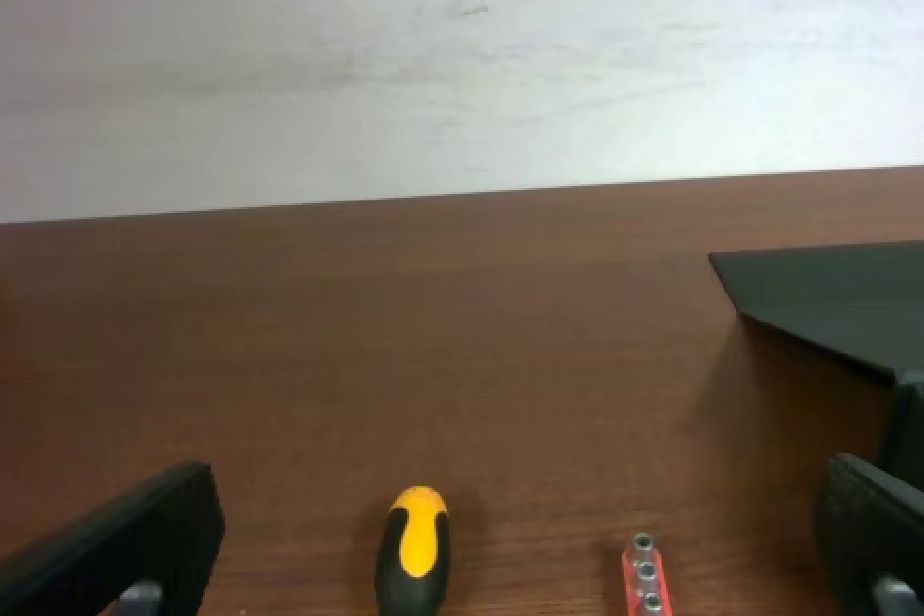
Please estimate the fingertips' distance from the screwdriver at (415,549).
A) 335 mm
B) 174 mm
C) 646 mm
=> B)
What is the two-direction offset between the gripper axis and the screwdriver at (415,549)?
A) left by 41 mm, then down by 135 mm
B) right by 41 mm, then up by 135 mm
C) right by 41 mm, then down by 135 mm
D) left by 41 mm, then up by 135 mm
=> A)
